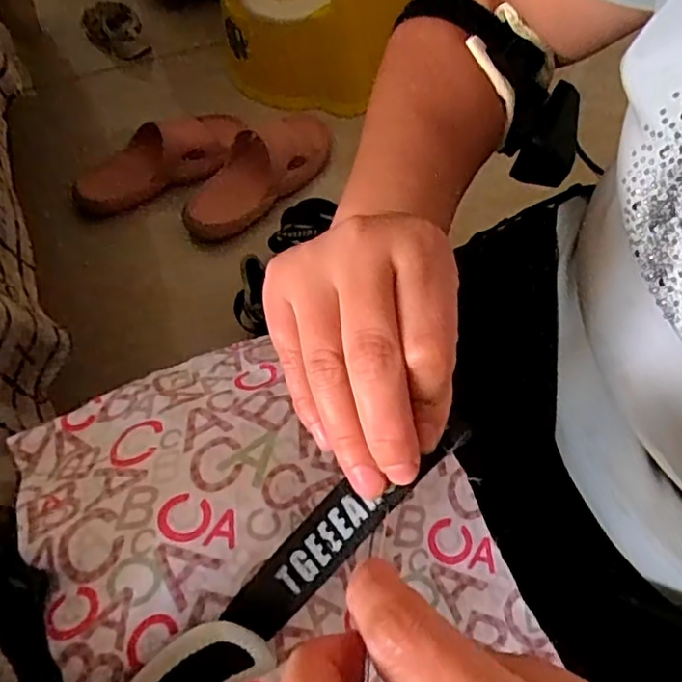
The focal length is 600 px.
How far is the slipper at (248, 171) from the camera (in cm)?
88.3
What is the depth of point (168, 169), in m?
0.83
